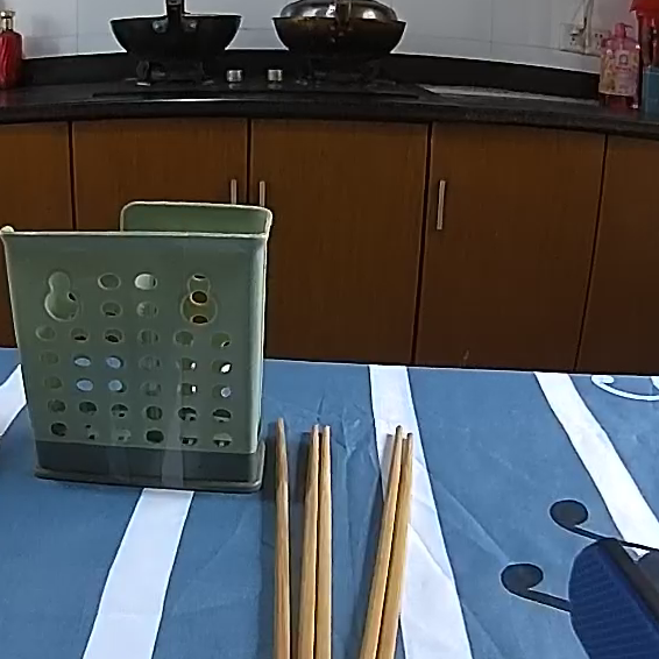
Prompt: Planning a pinch grasp: is the green perforated utensil holder narrower than the 5.8 centimeters finger gap? (Y/N)
Response: N

Prompt: Range to the green perforated utensil holder (cm)? A rough figure will do. Leave out the unit.
Response: 35

Prompt: Between the wooden chopstick at pixel 394,459 and the green perforated utensil holder at pixel 135,321, what's the distance (cm)? A rough figure will do. Leave out the unit.
Response: 17

